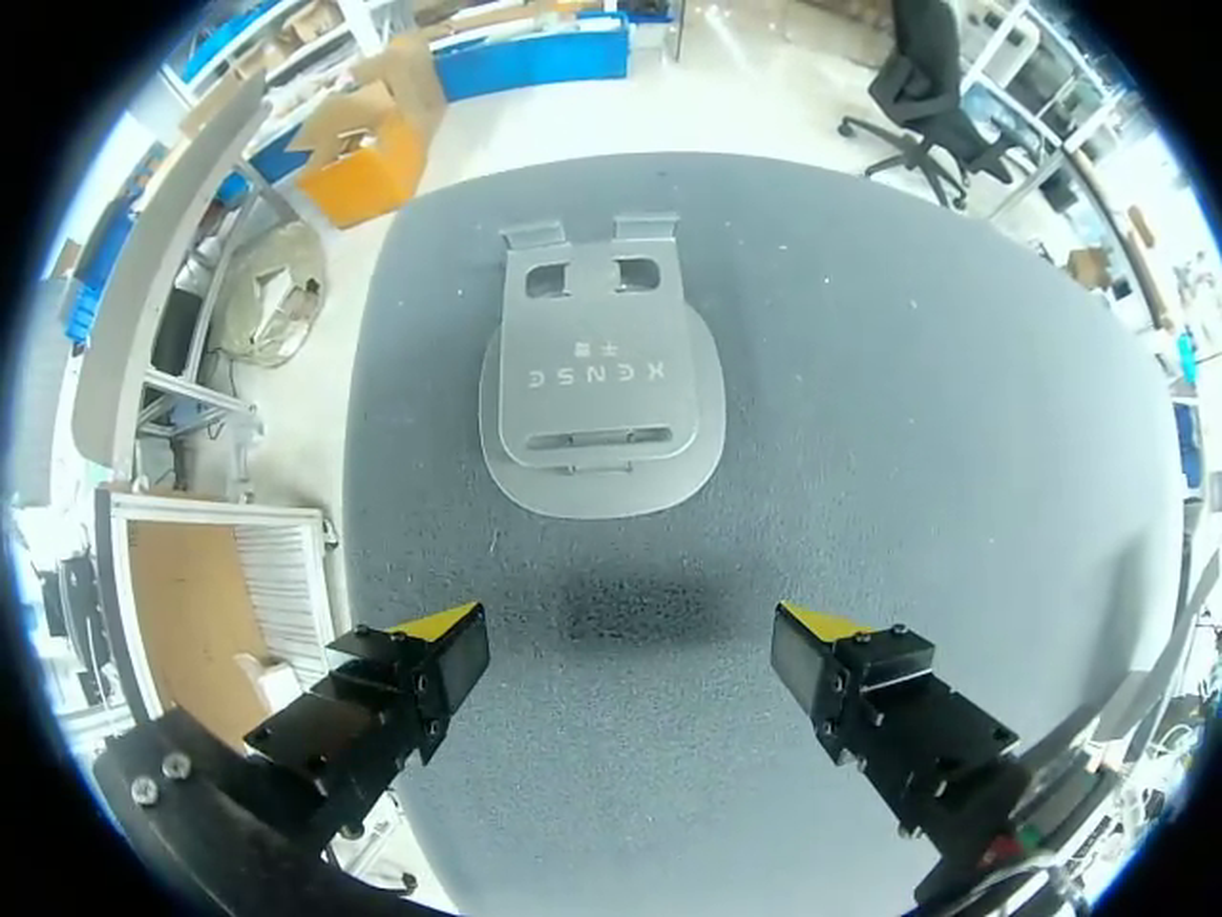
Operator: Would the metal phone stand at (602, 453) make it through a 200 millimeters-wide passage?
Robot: Yep
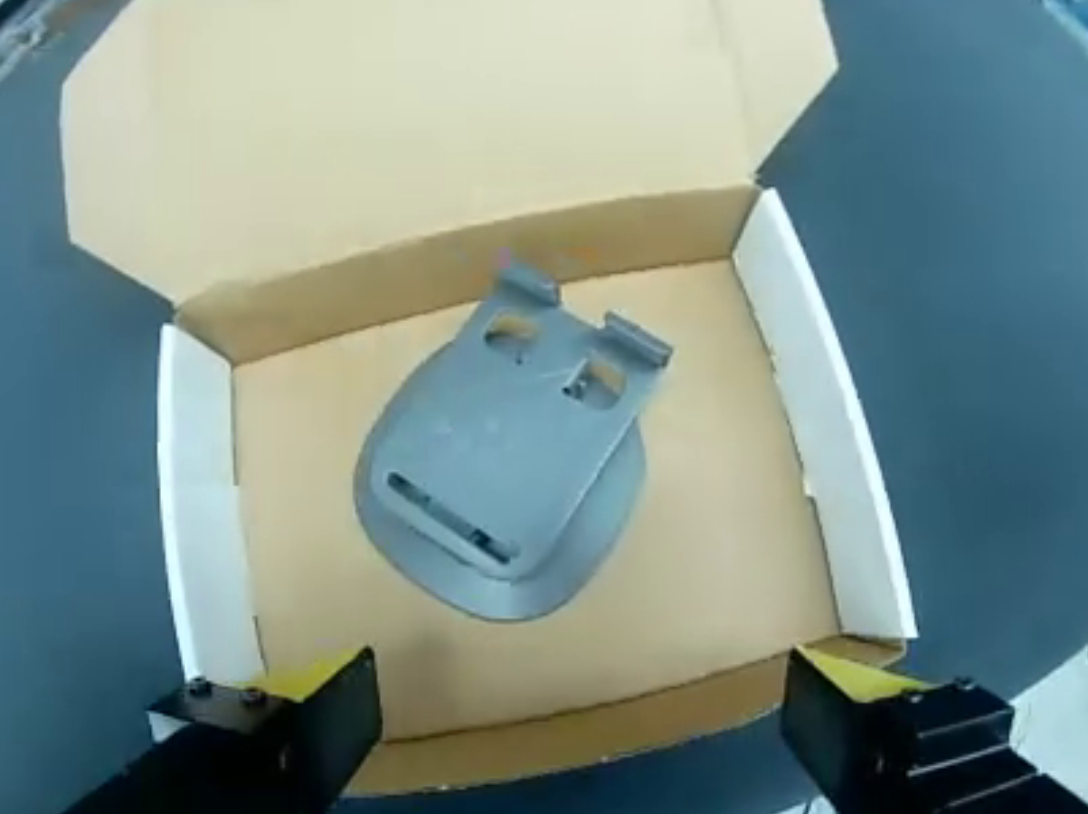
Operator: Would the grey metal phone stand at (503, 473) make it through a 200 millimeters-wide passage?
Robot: Yep
